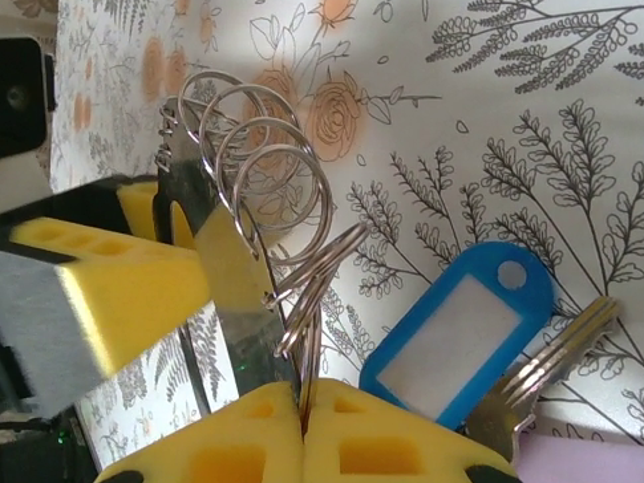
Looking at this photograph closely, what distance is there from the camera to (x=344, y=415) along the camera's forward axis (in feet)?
0.255

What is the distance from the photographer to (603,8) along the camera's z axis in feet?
0.329

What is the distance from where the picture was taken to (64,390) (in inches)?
5.89

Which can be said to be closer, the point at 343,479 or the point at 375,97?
the point at 343,479

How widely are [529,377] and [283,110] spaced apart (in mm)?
125

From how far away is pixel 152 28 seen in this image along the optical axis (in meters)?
0.307

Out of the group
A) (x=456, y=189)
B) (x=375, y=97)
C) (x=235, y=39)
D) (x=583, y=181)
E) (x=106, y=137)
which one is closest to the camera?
(x=583, y=181)

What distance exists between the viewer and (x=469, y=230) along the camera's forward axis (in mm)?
128

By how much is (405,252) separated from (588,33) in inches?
2.69

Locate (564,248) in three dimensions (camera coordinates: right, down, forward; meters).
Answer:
(0.050, 0.001, 0.109)

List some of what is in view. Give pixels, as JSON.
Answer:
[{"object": "blue key", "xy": [458, 332]}, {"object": "keyring", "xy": [312, 277]}]

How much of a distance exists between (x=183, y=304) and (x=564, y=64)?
11.1cm

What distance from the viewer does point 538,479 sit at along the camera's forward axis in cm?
11.6

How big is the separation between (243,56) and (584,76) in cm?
14.8

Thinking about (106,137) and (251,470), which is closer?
(251,470)

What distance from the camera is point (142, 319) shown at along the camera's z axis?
14.1cm

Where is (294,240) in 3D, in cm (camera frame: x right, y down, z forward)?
(-1.0, 0.0, 19.0)

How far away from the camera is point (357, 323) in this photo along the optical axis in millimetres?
163
